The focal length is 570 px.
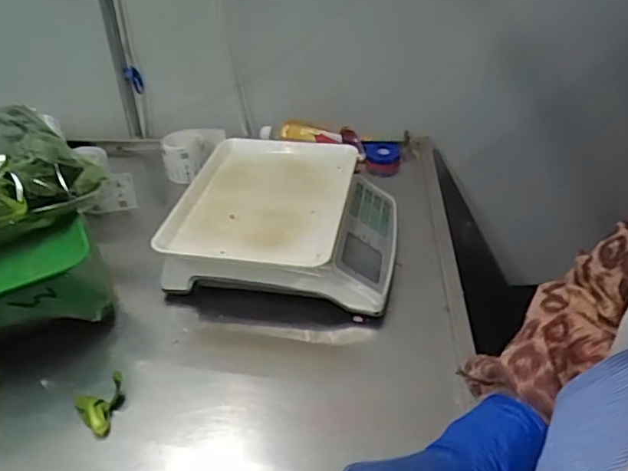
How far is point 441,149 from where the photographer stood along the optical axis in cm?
99.1

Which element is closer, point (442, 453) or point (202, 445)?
point (442, 453)

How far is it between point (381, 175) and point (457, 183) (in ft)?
0.530

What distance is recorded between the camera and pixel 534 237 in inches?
41.66

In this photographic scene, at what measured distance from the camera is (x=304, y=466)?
1.756 ft

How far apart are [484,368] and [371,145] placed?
64.2cm

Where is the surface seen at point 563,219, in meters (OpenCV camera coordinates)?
(0.452, -0.030, 1.039)

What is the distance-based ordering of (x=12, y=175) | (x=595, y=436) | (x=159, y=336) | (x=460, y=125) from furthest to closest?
1. (x=460, y=125)
2. (x=159, y=336)
3. (x=12, y=175)
4. (x=595, y=436)

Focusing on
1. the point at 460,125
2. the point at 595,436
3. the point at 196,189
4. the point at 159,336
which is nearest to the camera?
the point at 595,436

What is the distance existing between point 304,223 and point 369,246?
0.089 metres

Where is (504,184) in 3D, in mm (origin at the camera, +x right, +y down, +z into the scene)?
(337, -90, 1011)

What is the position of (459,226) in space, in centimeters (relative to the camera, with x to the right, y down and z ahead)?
(27.1, -1.7, 106.7)

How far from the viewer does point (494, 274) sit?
1078 millimetres

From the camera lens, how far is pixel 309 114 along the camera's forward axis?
1.174m

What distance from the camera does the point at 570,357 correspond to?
0.367 m

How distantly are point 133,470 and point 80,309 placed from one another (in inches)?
8.45

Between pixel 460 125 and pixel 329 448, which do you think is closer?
pixel 329 448

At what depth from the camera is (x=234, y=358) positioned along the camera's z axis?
2.195 ft

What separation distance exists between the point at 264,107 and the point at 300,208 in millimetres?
419

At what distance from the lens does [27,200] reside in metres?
0.630

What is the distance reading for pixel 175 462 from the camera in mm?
537

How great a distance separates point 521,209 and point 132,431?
2.513ft

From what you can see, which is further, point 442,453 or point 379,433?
point 379,433
